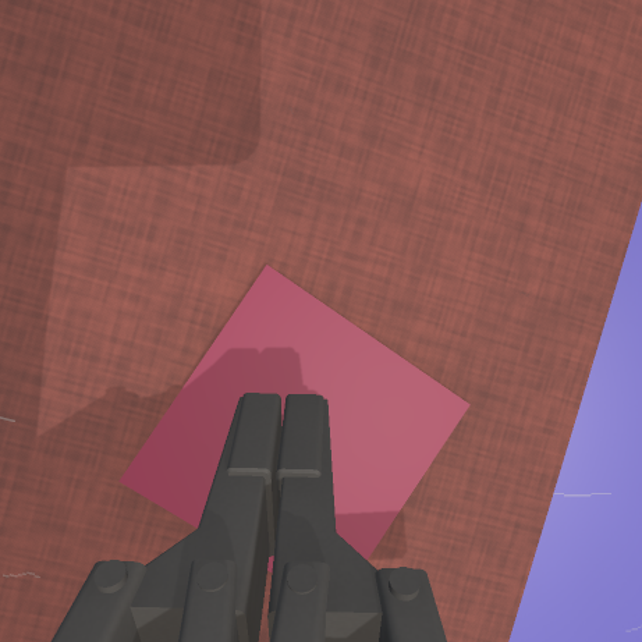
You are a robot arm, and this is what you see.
Align with point <609, 510>: left or right? right
Gripper pointing at point <50, 163> with under 4.3 centimetres of offset from its axis? True or false? False
Sideways adjustment for the tile? Report lengths in cm. right: 0.3
How far in front of the tool tip does point <50, 163> sit along the gripper's axis, ignoring sideways offset? Report lengths in cm. Digits only. 4.5
